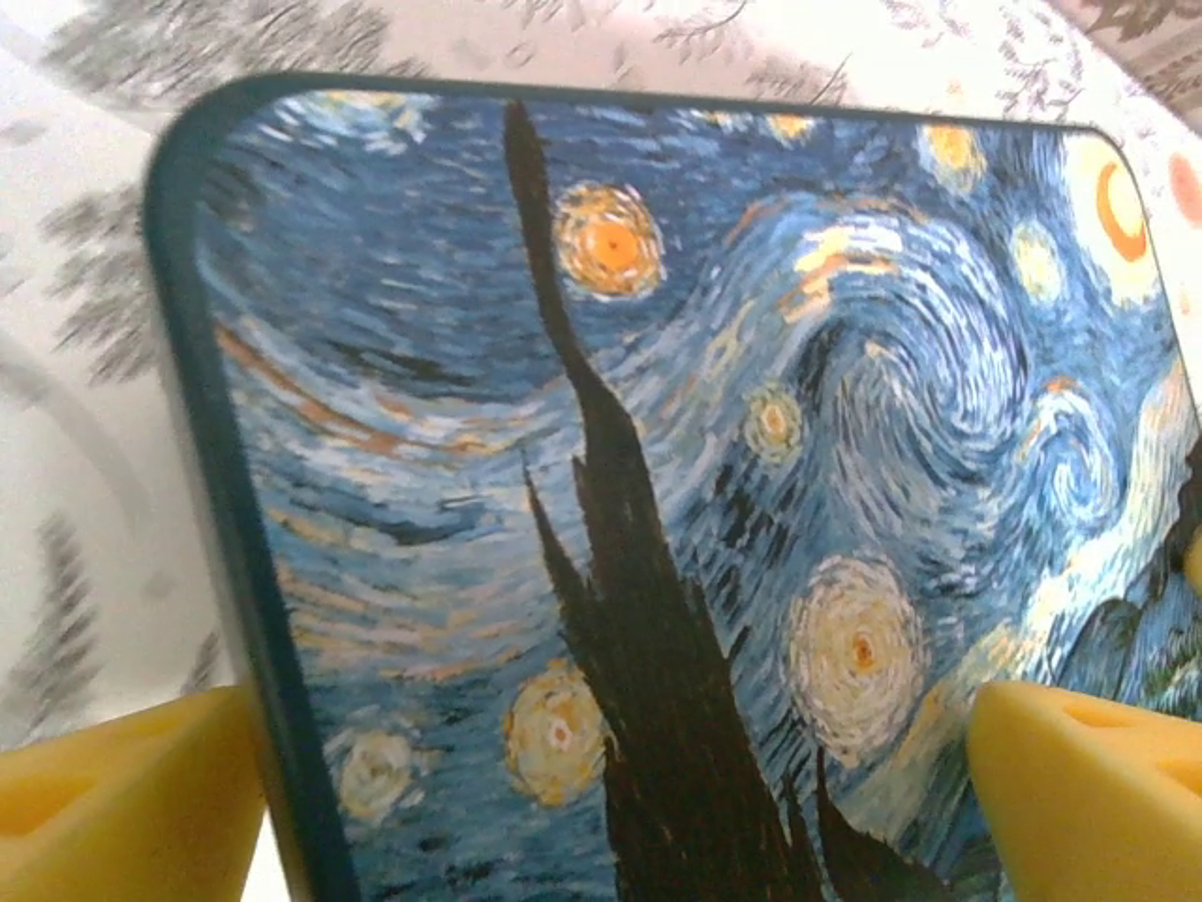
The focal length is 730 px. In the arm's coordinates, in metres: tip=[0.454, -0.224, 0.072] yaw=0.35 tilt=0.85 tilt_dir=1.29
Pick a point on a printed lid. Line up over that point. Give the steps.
Printed lid: pixel (752, 376)
Spot straight below the gripper: (621, 720)
Gap right in the picture: about 0.003 m
Gap up in the picture: about 0.039 m
Picture right, in the arm's axes = (cos(yaw), sin(yaw)) = (cos(0.35), sin(0.35)) = (0.939, 0.343)
Picture up, in the arm's axes = (-sin(yaw), cos(yaw)) = (-0.343, 0.939)
Move = gap right * picture right + gap up * picture up = 0.003 * (0.939, 0.343) + 0.039 * (-0.343, 0.939) = (-0.011, 0.038) m
Goal = tip + move = (0.454, -0.224) + (-0.011, 0.038) = (0.443, -0.186) m
Distance to move = sqrt((-0.011)^2 + 0.038^2) = 0.040 m
Lined up before moving (within 0.02 m)? 0.040 >= 0.02, so no
